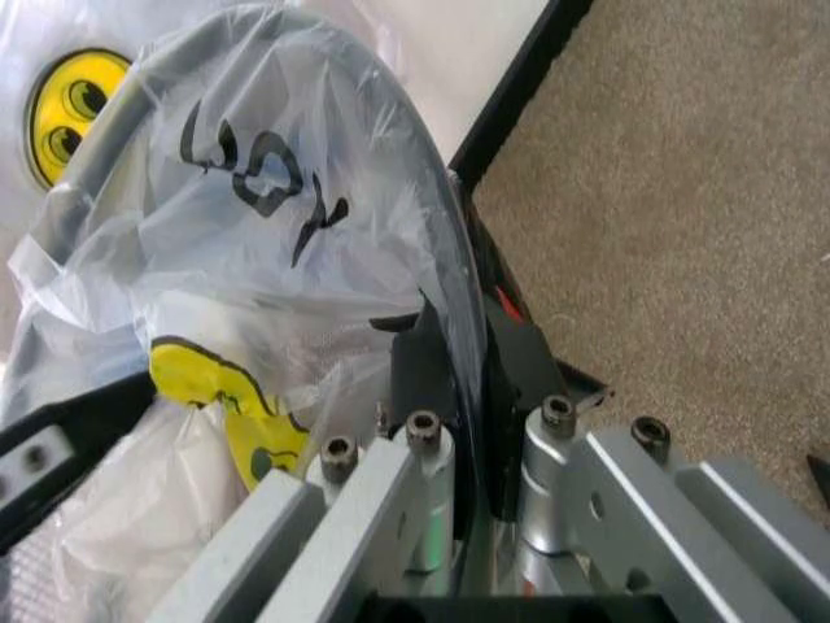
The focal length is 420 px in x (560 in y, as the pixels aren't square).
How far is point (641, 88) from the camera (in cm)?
41.6
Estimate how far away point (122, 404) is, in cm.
14.5
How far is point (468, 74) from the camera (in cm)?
43.9
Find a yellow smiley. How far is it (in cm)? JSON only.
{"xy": [75, 87], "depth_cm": 27.0}
